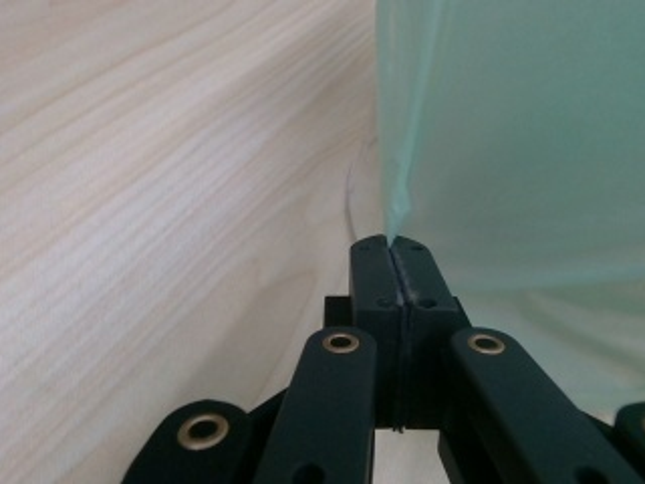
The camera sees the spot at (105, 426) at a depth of 14 cm.
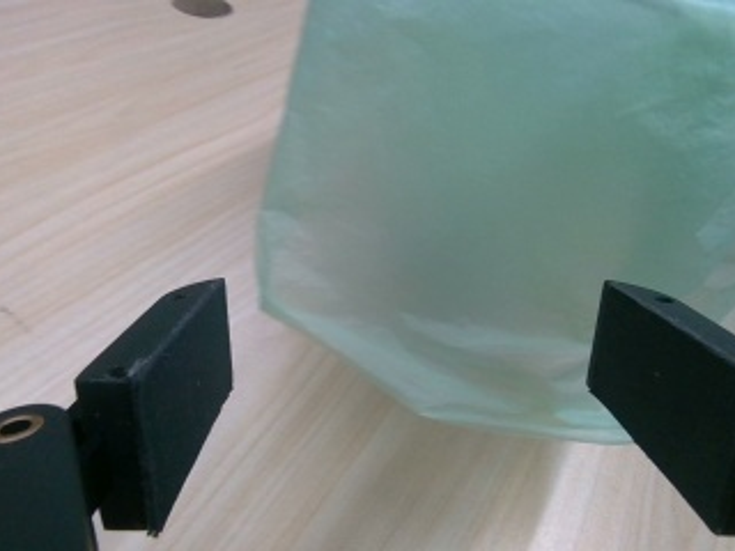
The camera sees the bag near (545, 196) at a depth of 13 cm.
